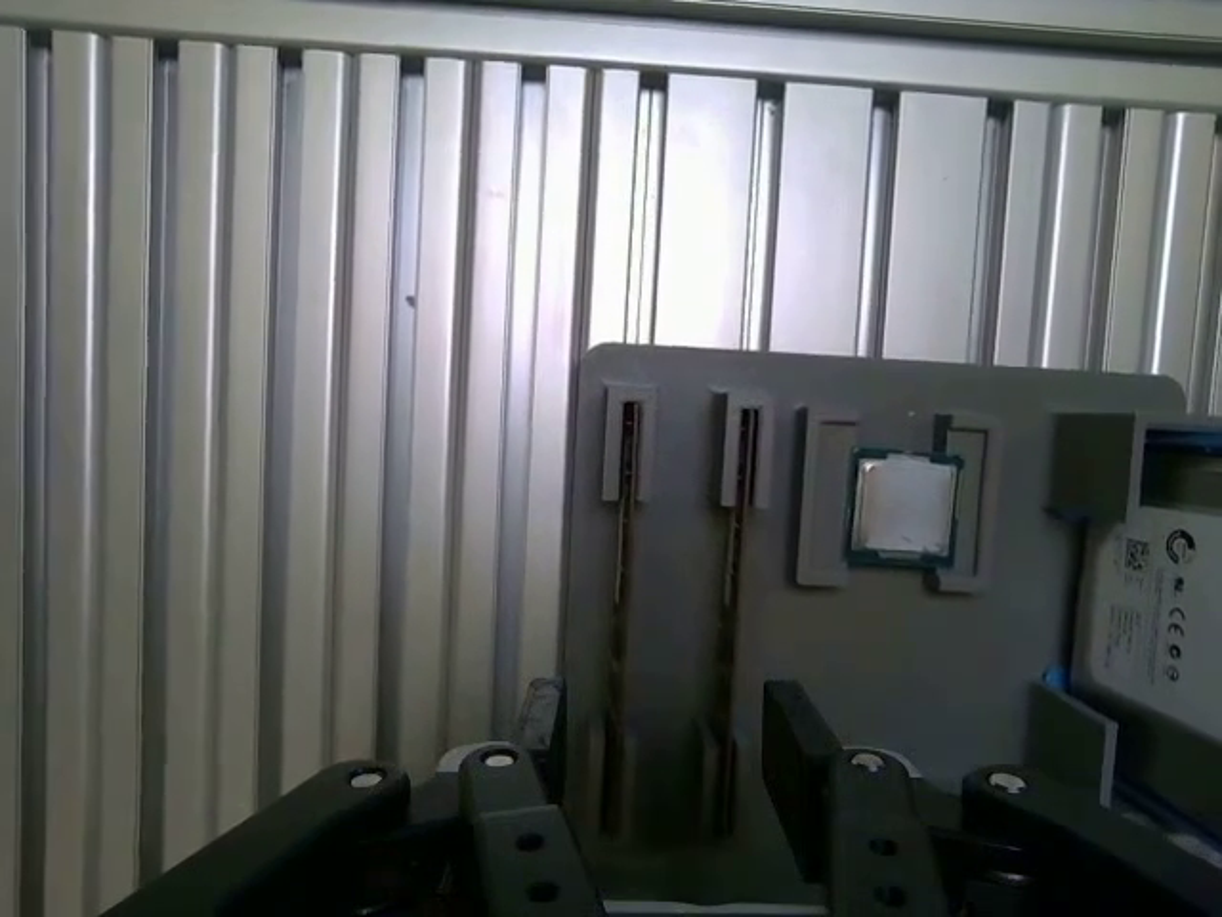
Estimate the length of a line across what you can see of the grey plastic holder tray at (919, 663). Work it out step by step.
Actual size: about 17.2 cm
Opposite edges: (566, 613), (1067, 639)
Size in the image = sqrt((1067 - 566)^2 + (639 - 613)^2) = 502 px
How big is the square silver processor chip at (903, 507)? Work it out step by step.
Actual size: about 3.4 cm
Opposite edges: (900, 558), (907, 453)
Size in the image = sqrt((907 - 900)^2 + (558 - 453)^2) = 105 px
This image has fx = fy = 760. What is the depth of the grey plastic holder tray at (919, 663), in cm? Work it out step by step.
Depth = focal length * actual size / size in the image = 760 * 17.2 / 502 = 26.0 cm
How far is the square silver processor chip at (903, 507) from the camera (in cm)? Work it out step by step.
Depth = focal length * actual size / size in the image = 760 * 3.4 / 105 = 24.6 cm
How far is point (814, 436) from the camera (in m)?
0.24
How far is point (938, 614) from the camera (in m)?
0.25
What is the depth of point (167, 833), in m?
0.26
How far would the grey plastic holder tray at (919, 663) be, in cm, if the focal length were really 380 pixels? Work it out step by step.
Depth = focal length * actual size / size in the image = 380 * 17.2 / 502 = 13.0 cm
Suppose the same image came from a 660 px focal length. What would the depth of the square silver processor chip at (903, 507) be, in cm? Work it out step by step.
Depth = focal length * actual size / size in the image = 660 * 3.4 / 105 = 21.4 cm
